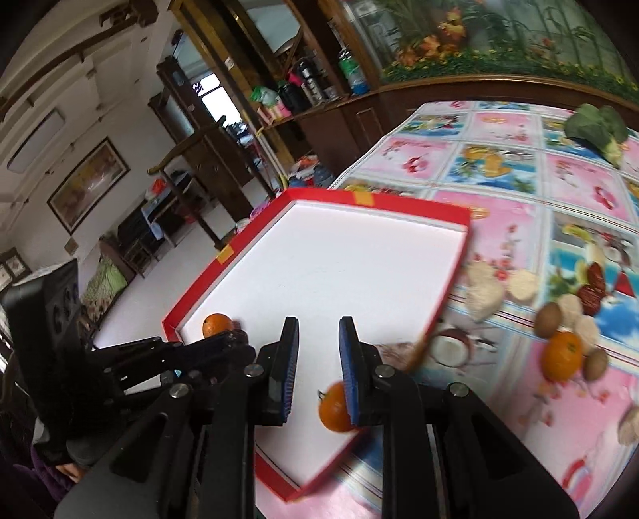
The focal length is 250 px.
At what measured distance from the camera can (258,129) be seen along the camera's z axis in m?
1.849

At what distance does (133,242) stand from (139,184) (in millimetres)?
1336

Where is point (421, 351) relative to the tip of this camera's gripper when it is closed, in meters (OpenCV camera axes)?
(0.066, 0.020, 0.011)

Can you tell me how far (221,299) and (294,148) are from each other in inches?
79.65

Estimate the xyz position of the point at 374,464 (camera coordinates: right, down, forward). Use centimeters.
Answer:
(3.6, 12.6, 11.3)

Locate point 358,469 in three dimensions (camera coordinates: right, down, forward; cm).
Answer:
(2.6, 13.1, 11.4)

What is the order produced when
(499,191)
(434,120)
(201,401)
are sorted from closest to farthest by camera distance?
(201,401), (499,191), (434,120)

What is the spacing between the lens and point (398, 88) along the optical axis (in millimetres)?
1018

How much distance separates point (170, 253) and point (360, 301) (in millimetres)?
3665

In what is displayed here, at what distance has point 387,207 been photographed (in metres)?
0.252

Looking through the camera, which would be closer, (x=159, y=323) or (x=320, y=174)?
(x=320, y=174)

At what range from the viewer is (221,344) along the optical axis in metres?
0.163

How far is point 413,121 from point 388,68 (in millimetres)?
1012

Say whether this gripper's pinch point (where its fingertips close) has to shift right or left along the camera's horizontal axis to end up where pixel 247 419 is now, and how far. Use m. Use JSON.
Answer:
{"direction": "left", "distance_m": 0.020}

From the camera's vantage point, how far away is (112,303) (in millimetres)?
3065

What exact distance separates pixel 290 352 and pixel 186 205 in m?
1.107

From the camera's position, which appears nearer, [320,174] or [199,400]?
[199,400]

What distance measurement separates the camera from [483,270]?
15.8 cm

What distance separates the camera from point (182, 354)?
148mm

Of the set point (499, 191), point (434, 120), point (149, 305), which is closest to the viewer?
point (499, 191)

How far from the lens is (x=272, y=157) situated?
202.0 centimetres

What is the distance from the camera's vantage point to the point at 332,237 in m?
0.274

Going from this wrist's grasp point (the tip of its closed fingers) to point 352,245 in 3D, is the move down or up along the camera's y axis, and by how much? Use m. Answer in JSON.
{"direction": "up", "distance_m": 0.055}

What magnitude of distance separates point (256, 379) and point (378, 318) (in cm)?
12.9

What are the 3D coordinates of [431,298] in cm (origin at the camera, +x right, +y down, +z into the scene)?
(8.9, 2.7, 17.4)

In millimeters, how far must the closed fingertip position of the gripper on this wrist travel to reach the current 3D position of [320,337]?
67
